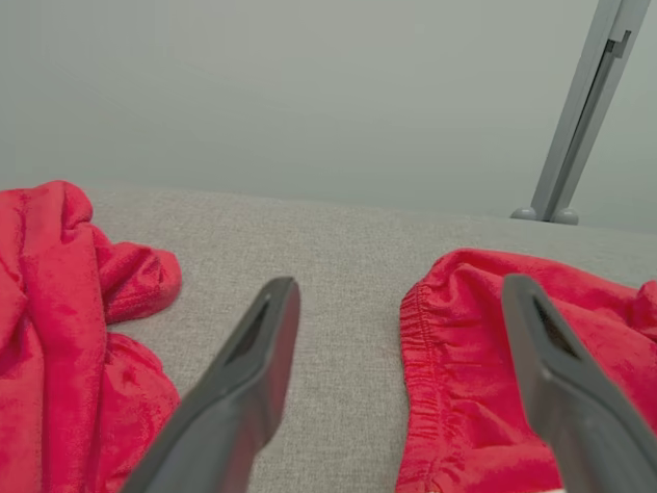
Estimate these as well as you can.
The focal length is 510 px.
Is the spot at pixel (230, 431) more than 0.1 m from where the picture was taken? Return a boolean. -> False
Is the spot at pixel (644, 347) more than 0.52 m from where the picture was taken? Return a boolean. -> False
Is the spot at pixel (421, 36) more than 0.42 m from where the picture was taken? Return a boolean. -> True
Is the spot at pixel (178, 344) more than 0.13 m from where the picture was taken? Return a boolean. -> True
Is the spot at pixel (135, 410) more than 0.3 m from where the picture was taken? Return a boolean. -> False
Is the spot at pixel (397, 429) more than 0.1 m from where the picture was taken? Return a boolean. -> True
